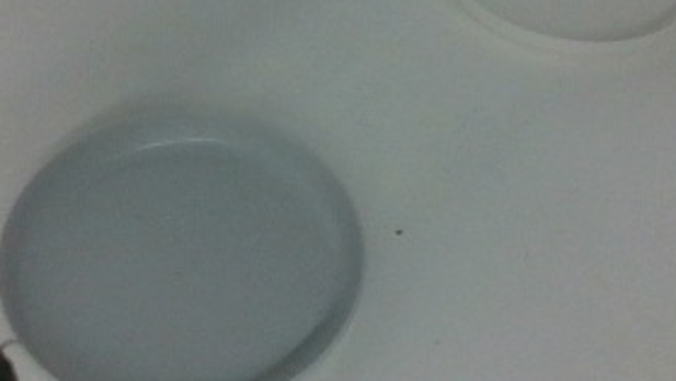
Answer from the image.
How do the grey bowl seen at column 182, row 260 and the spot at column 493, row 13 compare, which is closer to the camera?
grey bowl seen at column 182, row 260
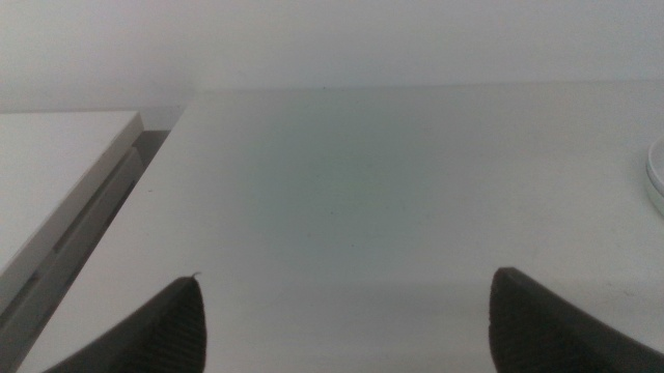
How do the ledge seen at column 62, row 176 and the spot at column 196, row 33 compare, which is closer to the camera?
ledge seen at column 62, row 176
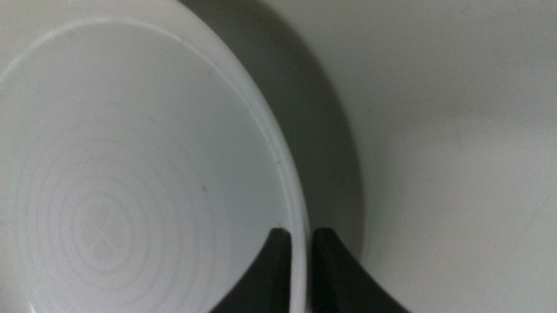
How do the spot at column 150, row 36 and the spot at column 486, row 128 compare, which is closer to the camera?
spot at column 486, row 128
